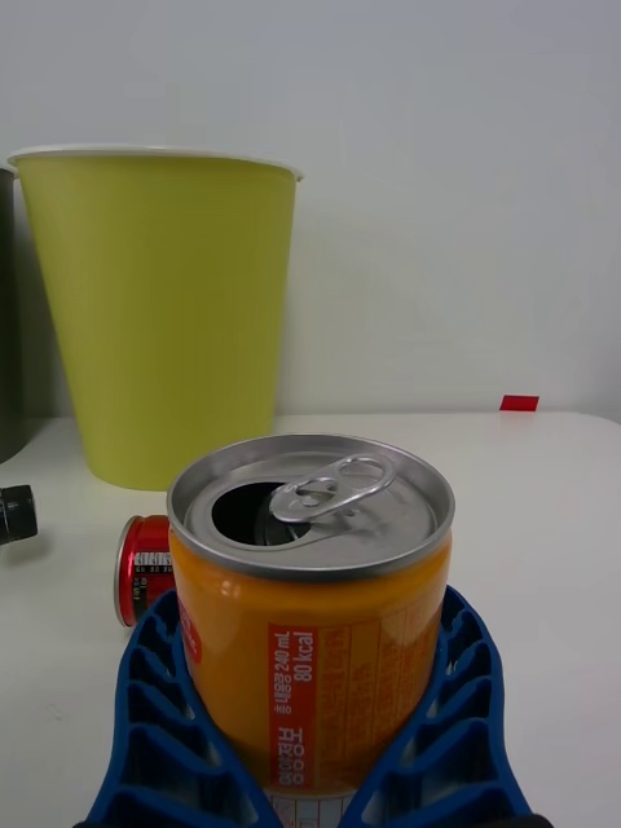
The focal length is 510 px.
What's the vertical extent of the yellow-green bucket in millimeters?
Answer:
Roughly 224 millimeters.
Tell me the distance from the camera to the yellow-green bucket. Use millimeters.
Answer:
Roughly 319 millimeters.
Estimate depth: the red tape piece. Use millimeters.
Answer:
Roughly 591 millimeters.
